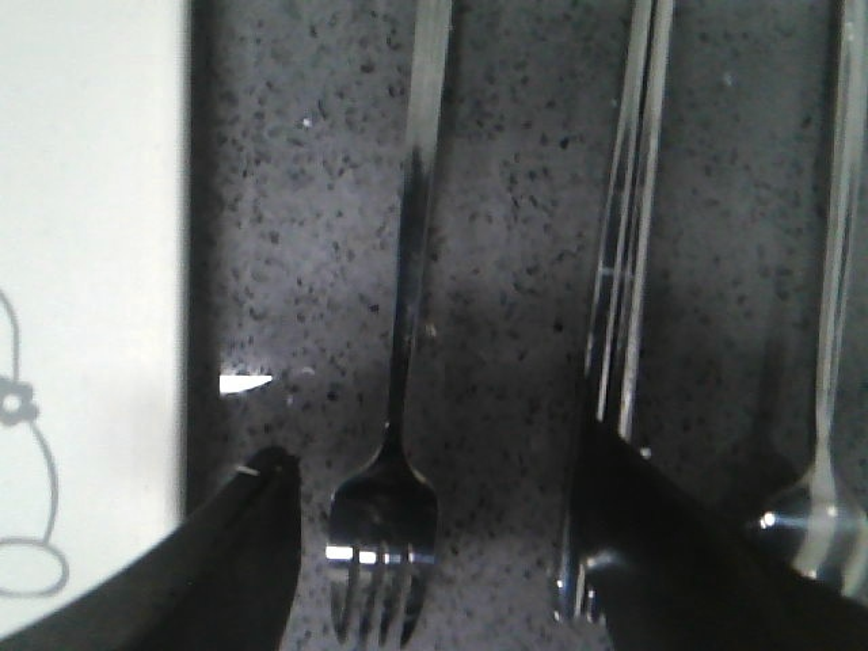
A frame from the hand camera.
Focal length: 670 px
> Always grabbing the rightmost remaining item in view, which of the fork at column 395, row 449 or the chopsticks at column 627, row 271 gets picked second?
The fork
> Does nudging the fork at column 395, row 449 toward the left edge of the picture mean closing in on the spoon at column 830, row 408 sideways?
No
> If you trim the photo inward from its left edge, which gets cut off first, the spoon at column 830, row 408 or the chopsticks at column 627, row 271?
The chopsticks
